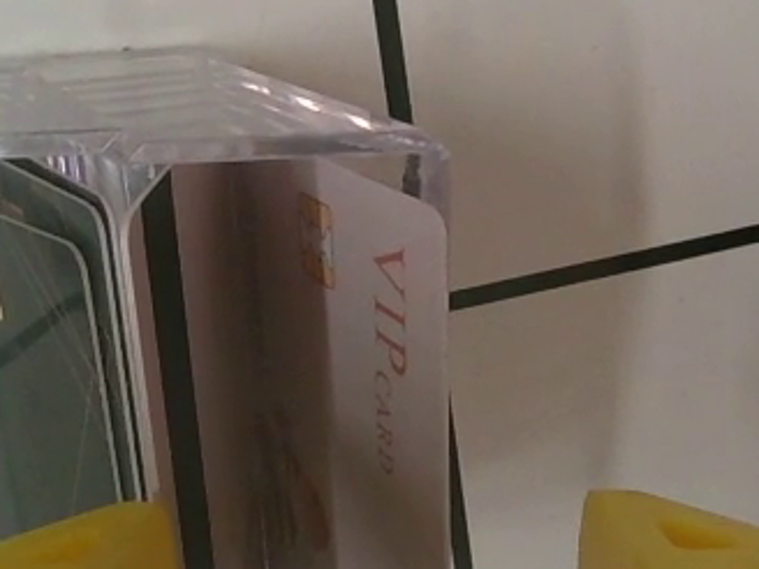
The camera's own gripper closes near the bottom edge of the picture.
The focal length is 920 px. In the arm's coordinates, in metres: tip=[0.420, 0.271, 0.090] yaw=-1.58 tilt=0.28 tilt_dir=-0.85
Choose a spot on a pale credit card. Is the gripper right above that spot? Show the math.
Pale credit card: at (339, 385)
Going straight down, the gripper lands at: (331, 422)
Offset right in the picture: about 0.002 m
Offset up in the picture: about 0.004 m
Picture right, in the arm's axes = (cos(yaw), sin(yaw)) = (cos(-1.58), sin(-1.58)) = (-0.009, -1.000)
Picture up, in the arm's axes = (-sin(yaw), cos(yaw)) = (1.000, -0.009)
Move = offset right * picture right + offset up * picture up = 0.002 * (-0.009, -1.000) + 0.004 * (1.000, -0.009) = (0.004, -0.002) m
Target = tip + move = (0.420, 0.271) + (0.004, -0.002) = (0.424, 0.269) m
Length of the move = sqrt(0.004^2 + (-0.002)^2) = 0.004 m
Lined up (within 0.02 m)? 0.004 < 0.02, so yes
